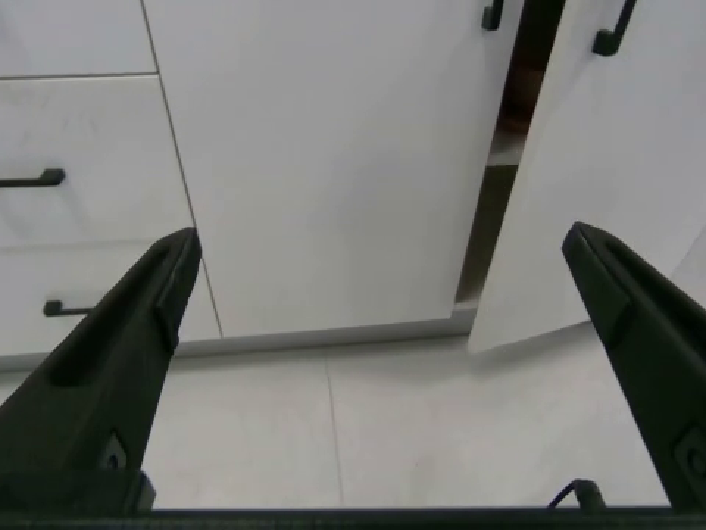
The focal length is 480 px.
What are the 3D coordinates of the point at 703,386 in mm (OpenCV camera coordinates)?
(60, 21, 82)

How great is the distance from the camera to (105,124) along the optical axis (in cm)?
52.5

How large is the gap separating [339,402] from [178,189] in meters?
0.423

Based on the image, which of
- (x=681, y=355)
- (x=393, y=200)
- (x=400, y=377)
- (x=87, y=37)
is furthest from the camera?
(x=400, y=377)

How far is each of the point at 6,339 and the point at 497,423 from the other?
764mm

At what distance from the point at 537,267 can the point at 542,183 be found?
0.149 metres

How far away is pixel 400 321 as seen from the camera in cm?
78.2

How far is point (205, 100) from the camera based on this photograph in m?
0.520

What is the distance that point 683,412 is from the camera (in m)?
0.087

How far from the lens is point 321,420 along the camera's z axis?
768 mm

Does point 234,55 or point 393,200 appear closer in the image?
point 234,55

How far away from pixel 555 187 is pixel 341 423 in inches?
18.44

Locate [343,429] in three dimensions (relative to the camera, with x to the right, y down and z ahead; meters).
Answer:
(-0.014, 0.258, 0.760)

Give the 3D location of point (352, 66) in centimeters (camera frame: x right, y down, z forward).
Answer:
(0.0, -21.0, 51.5)

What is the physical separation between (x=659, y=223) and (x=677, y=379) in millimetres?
735

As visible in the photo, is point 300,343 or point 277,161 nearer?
point 277,161

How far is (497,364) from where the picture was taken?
861 mm

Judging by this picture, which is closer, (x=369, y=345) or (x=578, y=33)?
(x=578, y=33)

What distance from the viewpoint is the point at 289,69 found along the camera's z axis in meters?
0.510

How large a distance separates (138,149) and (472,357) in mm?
636

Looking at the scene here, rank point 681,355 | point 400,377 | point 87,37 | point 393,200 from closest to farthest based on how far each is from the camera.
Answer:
point 681,355 → point 87,37 → point 393,200 → point 400,377

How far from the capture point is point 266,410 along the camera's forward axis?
77.7 cm

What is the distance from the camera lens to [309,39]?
49.3 centimetres
